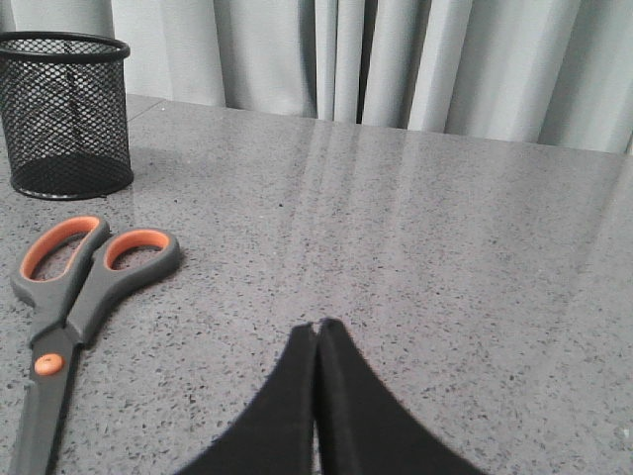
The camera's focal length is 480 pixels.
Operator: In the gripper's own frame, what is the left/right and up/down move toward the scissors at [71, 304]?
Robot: left by 11.5 cm / down by 4.3 cm
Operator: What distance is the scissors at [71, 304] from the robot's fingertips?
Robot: about 16.1 cm
